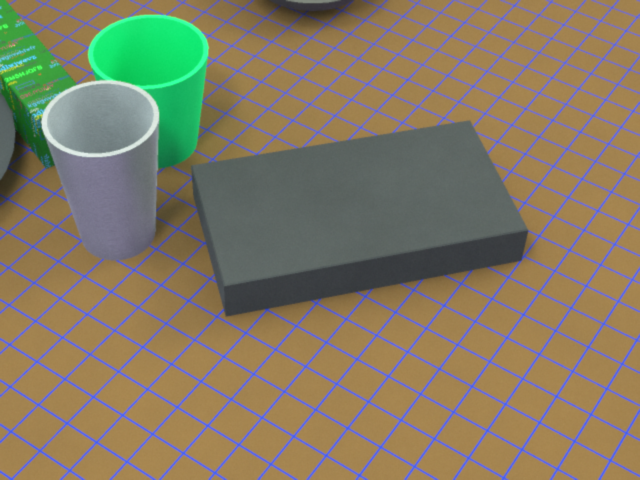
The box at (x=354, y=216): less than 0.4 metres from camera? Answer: no
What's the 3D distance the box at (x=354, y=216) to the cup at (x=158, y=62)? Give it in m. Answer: roughly 0.188 metres
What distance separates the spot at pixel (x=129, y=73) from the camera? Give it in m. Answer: roughly 0.797 metres
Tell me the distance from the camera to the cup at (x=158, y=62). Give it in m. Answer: roughly 0.799 metres
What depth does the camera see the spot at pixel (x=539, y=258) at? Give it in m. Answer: roughly 0.745 metres
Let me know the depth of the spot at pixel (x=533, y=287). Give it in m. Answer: roughly 0.728 metres
